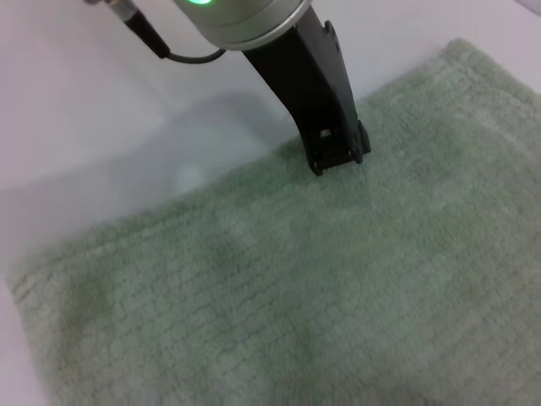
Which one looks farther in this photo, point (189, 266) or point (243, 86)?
point (243, 86)

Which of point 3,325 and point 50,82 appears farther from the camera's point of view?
point 50,82

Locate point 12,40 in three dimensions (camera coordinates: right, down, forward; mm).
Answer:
(-190, -118, 372)

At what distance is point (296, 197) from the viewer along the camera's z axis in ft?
1.02

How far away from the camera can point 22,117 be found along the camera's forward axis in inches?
13.06

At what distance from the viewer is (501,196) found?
1.064 feet

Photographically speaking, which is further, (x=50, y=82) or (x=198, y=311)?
(x=50, y=82)

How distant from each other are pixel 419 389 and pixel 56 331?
0.589ft

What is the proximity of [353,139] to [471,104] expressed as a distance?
123mm

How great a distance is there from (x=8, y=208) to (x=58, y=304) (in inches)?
2.89

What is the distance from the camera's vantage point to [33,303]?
0.844ft

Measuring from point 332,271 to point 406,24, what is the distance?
23.9 centimetres

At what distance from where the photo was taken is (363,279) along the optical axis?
284mm

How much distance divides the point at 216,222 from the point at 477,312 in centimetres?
15.2

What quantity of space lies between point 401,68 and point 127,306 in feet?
0.86

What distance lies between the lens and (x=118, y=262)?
277 millimetres

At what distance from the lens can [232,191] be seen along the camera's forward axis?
31.0cm

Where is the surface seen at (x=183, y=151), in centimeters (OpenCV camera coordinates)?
(-5.9, -3.3, 32.6)

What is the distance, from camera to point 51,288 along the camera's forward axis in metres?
0.26

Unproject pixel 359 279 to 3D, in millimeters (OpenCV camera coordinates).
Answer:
(46, 42, 284)

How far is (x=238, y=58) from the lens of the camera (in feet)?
1.25
